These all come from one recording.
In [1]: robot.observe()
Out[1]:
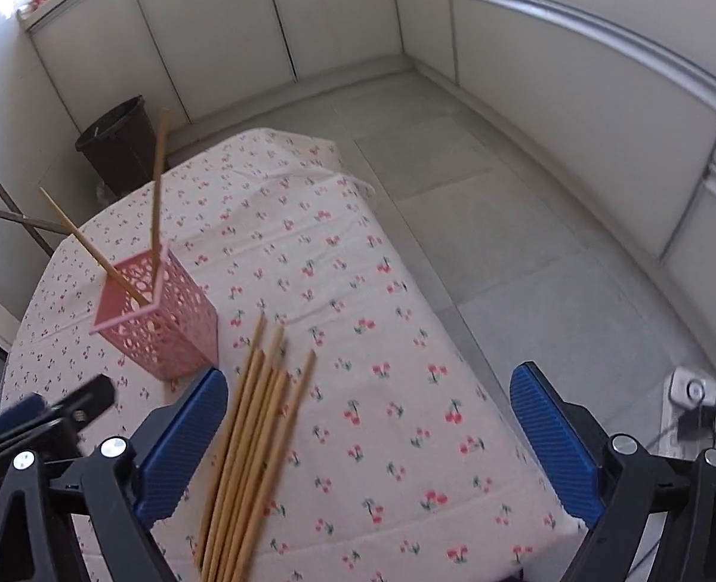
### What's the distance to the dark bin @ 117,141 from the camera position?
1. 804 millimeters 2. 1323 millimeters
1

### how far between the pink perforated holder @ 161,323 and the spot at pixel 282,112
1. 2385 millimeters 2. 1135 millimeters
2

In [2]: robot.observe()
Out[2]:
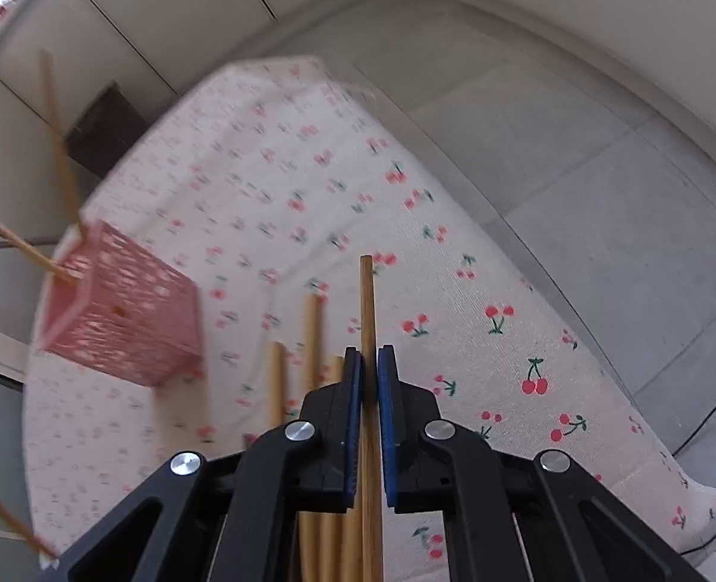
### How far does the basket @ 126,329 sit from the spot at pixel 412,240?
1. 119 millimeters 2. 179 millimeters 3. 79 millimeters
2

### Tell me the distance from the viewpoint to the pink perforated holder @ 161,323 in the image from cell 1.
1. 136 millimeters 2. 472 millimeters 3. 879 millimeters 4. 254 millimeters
4

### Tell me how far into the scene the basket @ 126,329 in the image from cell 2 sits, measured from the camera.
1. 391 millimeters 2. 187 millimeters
2

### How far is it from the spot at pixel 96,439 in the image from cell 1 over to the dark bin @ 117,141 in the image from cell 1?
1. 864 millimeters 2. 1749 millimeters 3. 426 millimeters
1

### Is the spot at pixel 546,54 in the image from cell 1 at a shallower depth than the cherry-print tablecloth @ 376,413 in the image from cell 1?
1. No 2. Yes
1

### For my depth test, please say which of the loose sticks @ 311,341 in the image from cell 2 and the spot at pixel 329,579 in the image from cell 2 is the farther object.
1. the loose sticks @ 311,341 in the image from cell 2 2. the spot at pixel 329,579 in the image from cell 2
1

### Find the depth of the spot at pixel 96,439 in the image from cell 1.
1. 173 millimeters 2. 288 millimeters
2

